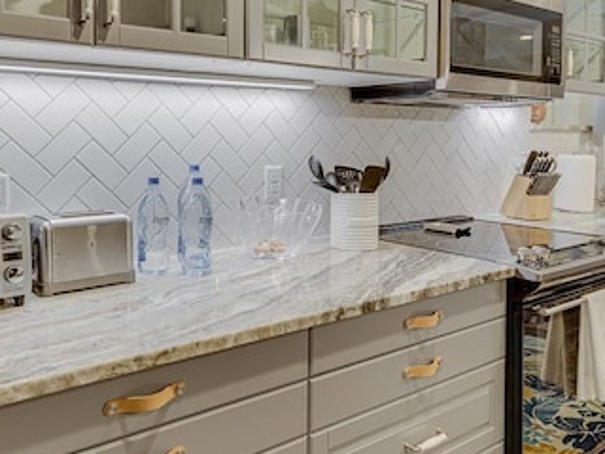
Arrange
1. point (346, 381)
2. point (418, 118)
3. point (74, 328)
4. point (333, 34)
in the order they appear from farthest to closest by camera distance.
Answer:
1. point (418, 118)
2. point (333, 34)
3. point (346, 381)
4. point (74, 328)

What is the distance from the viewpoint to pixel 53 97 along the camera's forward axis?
1.56 metres

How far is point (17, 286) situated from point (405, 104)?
183 centimetres

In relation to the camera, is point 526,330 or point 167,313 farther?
point 526,330

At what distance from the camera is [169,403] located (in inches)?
46.1

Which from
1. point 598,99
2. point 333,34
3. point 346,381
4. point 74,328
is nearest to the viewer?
point 74,328

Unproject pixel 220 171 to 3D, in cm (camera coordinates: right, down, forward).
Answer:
(-29, -20, 199)

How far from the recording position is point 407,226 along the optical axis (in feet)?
8.73

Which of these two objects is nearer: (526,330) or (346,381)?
(346,381)

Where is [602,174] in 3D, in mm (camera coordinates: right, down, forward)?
(1924, -369, 4140)

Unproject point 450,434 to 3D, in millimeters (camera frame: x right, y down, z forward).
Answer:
(408, 578, 1842)

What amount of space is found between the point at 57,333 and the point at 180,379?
263 millimetres

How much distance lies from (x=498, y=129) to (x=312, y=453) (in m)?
2.17

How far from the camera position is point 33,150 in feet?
5.06

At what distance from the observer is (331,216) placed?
7.09ft

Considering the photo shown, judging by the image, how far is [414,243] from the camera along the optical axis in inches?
90.9

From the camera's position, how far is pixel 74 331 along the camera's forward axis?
1.17 metres

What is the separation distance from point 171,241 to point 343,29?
86 cm

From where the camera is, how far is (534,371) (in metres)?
2.03

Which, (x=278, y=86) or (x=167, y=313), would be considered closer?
(x=167, y=313)

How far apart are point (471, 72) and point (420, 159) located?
549 mm

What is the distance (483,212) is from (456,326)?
142 centimetres

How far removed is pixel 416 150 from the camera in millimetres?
2698
